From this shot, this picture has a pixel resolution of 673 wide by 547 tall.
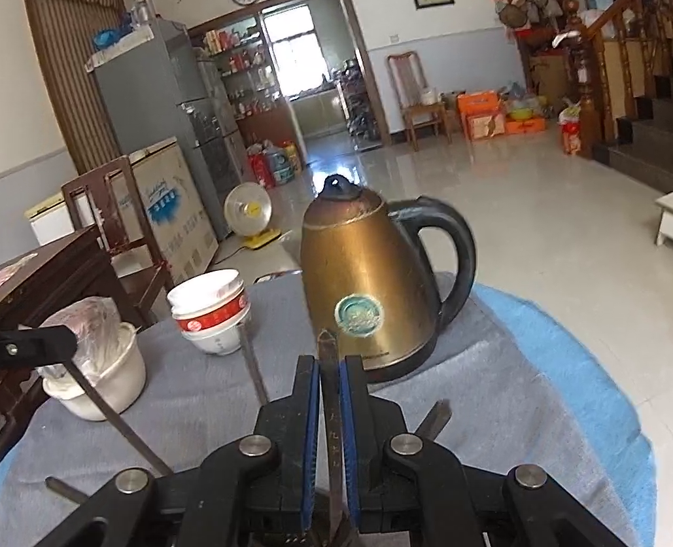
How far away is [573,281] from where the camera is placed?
4.701 ft

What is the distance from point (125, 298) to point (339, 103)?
4205 mm

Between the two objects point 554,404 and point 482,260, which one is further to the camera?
point 482,260

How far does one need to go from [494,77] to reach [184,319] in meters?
4.67

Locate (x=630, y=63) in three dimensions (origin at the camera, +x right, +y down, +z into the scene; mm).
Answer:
(2182, -1505, 2057)

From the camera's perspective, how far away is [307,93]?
4.39m

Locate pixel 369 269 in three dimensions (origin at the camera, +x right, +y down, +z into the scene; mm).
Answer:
(34, -4, 414)

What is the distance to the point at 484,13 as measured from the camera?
3689mm

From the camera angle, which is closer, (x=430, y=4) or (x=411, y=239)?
(x=411, y=239)

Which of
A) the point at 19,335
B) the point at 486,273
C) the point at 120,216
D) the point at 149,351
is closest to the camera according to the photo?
the point at 19,335

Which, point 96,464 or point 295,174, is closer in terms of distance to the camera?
point 96,464

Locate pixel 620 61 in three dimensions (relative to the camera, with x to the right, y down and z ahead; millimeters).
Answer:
(2065, -1497, 2055)

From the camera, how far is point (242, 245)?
2788 millimetres

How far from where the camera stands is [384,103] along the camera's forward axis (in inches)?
165.58

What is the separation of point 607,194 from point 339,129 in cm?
341.1

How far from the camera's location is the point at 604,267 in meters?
1.43

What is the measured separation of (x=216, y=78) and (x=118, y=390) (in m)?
3.78

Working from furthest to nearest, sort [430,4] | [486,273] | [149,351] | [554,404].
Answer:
[430,4] > [486,273] > [149,351] > [554,404]

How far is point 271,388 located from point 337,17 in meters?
4.55

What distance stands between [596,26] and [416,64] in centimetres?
225.7

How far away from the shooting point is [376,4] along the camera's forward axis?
3.68 metres

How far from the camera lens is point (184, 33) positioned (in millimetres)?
2755

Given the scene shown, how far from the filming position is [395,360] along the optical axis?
44.8 centimetres
